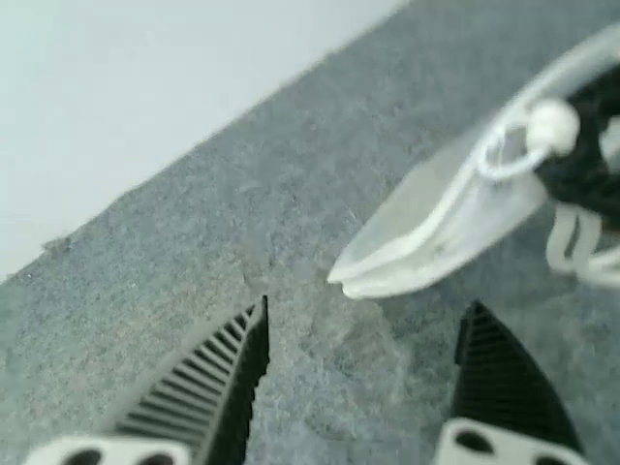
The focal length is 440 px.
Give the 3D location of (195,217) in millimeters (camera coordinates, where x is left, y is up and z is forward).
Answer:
(115, 19, 443)

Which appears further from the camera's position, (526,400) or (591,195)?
(591,195)

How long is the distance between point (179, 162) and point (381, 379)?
341 millimetres

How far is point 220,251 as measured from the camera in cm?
40.6

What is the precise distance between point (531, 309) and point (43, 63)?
0.473 m

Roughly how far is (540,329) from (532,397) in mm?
205

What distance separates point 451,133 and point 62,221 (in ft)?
1.503

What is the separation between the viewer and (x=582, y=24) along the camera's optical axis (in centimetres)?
36.7

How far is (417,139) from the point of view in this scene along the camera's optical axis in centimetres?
37.5

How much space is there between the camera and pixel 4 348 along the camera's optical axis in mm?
461

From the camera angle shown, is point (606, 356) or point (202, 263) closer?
point (606, 356)

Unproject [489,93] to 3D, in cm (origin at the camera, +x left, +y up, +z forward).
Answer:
(-15.2, 12.0, 36.8)

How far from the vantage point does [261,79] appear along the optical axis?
50.6cm

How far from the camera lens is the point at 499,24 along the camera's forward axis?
406mm

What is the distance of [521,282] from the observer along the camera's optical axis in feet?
0.918

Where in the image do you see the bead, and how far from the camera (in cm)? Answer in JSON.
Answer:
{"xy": [550, 125], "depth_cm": 11.9}

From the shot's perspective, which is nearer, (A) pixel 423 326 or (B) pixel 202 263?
(A) pixel 423 326

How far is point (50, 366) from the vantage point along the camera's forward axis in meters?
0.421
